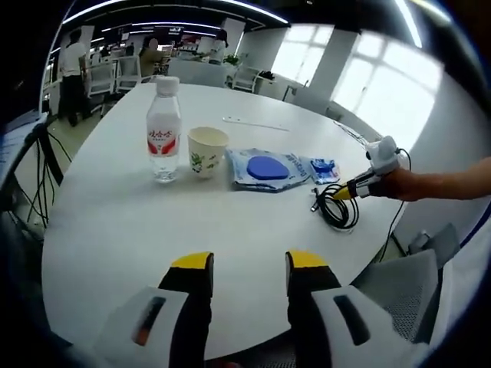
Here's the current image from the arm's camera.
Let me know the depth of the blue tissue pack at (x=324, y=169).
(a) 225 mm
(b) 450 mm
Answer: b
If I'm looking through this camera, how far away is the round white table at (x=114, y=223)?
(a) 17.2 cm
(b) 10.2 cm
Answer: a
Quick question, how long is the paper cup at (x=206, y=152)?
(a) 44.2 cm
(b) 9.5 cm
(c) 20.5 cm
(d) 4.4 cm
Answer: b
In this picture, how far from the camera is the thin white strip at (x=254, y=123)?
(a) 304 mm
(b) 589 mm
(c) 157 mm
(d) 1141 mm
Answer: b
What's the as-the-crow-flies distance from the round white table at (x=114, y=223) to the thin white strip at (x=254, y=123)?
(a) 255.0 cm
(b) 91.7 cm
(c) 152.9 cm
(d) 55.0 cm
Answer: d
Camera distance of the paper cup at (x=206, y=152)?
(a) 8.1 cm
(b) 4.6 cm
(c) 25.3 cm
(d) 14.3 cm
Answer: c
